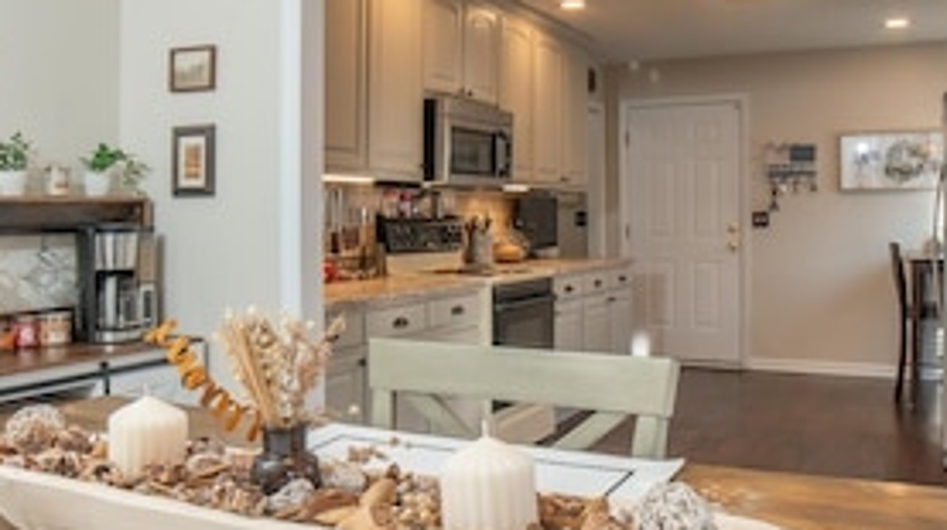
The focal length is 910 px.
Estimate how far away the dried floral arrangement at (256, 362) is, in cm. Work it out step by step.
Edges: (144, 337), (330, 355)
Physical size: about 20.9 cm
Apparent size = sqrt((330 - 144)^2 + (355 - 337)^2) = 187 px
Depth = focal length * physical size / apparent size = 910 * 20.9 / 187 = 101.7 cm
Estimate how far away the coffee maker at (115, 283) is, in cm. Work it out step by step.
Edges: (117, 222), (117, 343)
Physical size: about 40.6 cm
Apparent size = 343 - 222 = 121 px
Depth = focal length * physical size / apparent size = 910 * 40.6 / 121 = 305.3 cm
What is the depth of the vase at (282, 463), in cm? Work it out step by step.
Edges: (275, 425), (275, 493)
Physical size: about 7.5 cm
Apparent size = 493 - 425 = 68 px
Depth = focal length * physical size / apparent size = 910 * 7.5 / 68 = 100.4 cm
